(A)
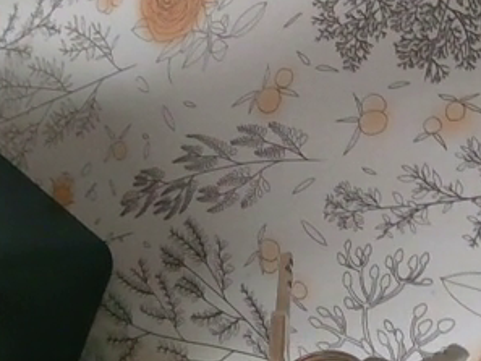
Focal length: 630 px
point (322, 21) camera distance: 243 mm
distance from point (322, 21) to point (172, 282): 130 mm
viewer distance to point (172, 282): 284 mm
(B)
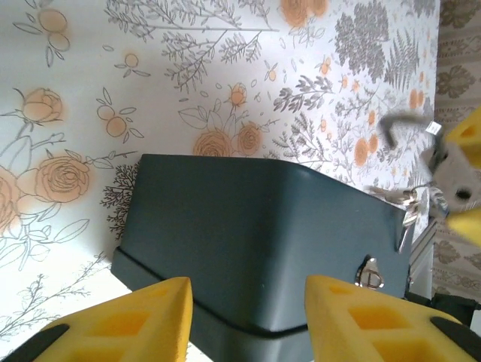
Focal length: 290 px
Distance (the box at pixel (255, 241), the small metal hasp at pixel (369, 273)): 80 mm
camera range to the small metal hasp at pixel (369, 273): 151 mm
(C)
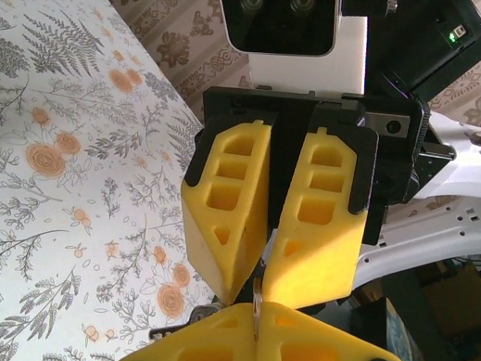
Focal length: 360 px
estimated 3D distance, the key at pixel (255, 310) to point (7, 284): 280 mm
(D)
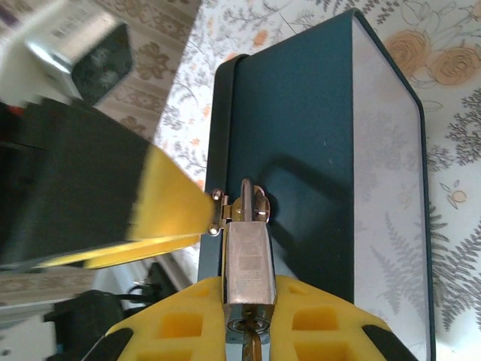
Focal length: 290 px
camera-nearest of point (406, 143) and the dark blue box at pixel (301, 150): the dark blue box at pixel (301, 150)
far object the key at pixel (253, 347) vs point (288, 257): point (288, 257)
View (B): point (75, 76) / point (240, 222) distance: 127 mm
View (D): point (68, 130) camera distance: 100 mm
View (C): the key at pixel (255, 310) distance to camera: 84 mm
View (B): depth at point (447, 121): 664 mm
